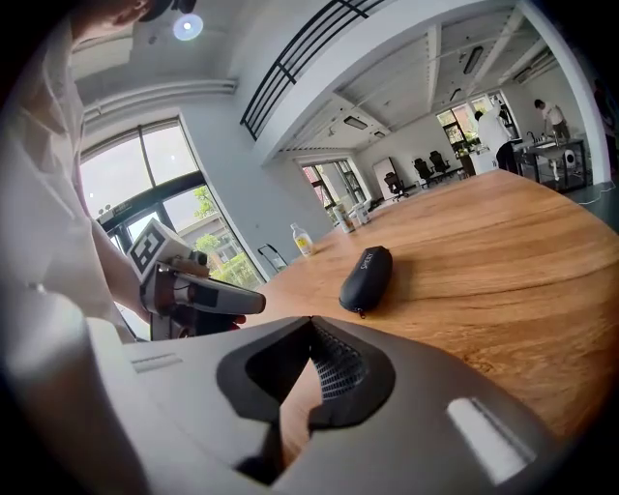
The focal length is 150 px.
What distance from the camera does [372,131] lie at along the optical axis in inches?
149.30

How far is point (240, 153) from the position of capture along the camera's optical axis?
2578 mm

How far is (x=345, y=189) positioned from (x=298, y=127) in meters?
3.252

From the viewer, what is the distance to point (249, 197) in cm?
261.5

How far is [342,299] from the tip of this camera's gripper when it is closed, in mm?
136

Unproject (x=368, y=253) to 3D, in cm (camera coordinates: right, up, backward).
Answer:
(11.1, -1.6, -27.3)

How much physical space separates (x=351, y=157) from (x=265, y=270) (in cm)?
544.3

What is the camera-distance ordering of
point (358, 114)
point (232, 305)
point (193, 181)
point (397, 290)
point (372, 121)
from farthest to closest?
point (372, 121) > point (358, 114) > point (193, 181) > point (397, 290) > point (232, 305)

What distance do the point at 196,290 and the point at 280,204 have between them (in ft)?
9.996

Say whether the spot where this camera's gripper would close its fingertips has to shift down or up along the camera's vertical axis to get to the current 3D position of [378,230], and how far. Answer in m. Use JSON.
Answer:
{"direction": "up", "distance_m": 0.108}

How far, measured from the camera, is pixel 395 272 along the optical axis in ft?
0.872

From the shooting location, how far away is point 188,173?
2178 millimetres

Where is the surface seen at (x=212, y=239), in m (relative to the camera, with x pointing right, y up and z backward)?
(-1.926, 0.118, -2.527)

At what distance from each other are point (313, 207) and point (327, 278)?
3.265 metres

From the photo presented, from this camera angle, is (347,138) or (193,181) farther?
(347,138)

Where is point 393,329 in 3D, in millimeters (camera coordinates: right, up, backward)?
(108, -112, -165)

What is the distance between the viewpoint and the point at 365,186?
5536 millimetres

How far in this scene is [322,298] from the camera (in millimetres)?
322

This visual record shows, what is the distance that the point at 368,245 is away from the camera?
0.449 m

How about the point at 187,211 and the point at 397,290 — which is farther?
the point at 187,211

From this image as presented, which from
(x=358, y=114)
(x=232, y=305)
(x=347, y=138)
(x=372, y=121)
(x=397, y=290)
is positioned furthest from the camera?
(x=347, y=138)

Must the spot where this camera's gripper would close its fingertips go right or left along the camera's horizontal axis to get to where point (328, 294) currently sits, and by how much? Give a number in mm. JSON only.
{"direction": "right", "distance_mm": 45}

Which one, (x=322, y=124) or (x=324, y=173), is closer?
(x=322, y=124)

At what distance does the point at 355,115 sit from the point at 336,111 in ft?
2.233

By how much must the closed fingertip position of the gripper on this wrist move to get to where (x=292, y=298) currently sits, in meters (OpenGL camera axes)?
(-0.047, -0.096, -0.290)

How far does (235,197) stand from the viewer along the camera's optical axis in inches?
96.87

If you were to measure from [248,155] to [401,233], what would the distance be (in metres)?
3.359
